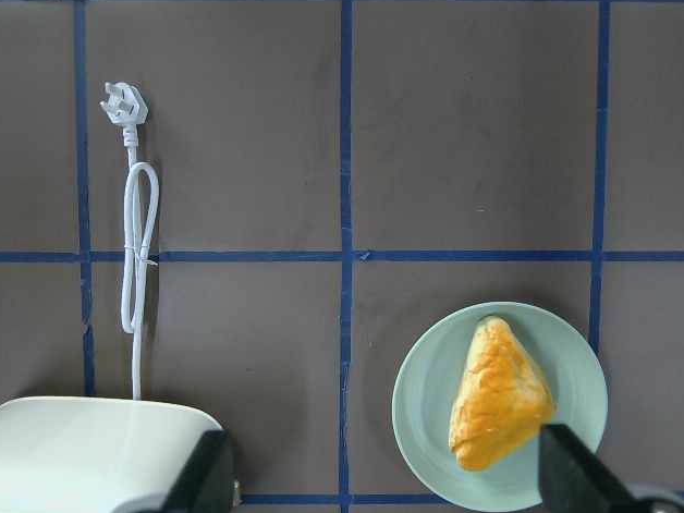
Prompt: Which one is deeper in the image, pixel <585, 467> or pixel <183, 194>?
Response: pixel <183, 194>

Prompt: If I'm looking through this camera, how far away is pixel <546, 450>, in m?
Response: 0.140 m

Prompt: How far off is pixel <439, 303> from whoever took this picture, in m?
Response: 0.478 m

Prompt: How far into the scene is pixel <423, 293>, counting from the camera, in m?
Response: 0.477 m

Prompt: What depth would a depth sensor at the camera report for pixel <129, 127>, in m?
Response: 0.452 m

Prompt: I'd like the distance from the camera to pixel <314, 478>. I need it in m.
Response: 0.493 m

